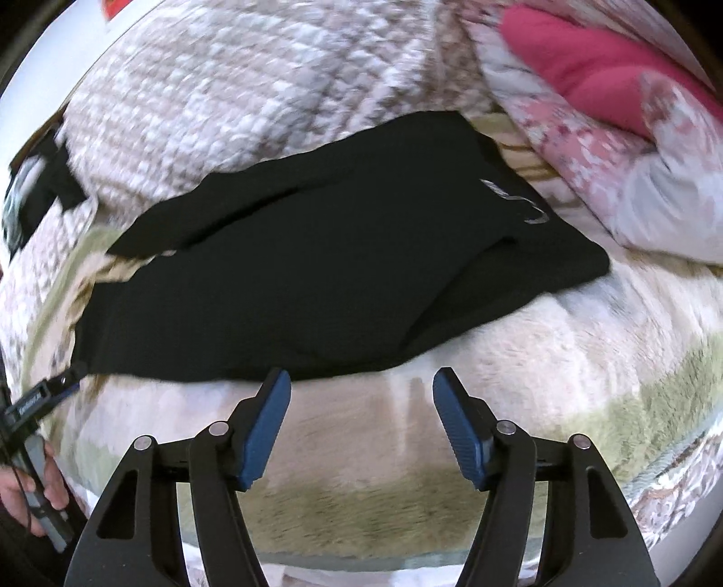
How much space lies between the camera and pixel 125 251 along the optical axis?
1.085ft

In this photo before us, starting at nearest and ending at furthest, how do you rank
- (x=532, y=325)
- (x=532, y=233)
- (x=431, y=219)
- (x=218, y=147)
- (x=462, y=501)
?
(x=462, y=501) → (x=532, y=325) → (x=532, y=233) → (x=431, y=219) → (x=218, y=147)

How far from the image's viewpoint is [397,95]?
33.9cm

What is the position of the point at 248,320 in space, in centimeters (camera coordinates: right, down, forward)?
(-7.8, 1.2, 18.5)

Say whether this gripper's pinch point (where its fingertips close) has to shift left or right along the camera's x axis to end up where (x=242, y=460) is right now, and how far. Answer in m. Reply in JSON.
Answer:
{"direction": "left", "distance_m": 0.033}

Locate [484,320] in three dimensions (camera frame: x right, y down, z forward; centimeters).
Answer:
(6.4, 0.9, 13.2)

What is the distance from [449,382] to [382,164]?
0.744 feet

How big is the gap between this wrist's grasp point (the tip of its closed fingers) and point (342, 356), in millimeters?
22

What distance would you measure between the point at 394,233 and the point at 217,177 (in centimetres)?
36.1

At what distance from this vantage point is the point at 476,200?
181mm

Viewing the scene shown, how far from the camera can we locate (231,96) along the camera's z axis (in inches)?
13.21

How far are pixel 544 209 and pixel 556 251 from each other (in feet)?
0.166

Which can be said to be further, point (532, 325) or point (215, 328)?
point (215, 328)

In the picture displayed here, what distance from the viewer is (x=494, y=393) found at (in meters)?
0.116

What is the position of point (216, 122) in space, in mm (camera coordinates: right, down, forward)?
(-248, -313, 359)

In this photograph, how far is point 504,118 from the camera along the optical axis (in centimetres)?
31.2

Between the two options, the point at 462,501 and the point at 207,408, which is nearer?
the point at 462,501

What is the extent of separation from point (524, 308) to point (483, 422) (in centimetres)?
8.3

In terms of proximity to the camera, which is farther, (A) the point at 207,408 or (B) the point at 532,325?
(A) the point at 207,408

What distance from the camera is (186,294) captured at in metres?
0.227

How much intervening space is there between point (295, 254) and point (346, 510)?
0.580 ft

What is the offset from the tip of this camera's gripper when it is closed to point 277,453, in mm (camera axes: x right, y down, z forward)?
(-46, 47, 4)

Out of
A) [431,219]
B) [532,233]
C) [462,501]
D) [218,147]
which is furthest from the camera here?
[218,147]

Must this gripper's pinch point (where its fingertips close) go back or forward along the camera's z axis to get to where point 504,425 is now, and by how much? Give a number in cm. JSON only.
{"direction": "back", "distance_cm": 5.7}

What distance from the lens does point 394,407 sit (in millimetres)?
138

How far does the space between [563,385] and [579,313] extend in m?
0.050

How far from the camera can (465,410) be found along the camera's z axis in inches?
3.22
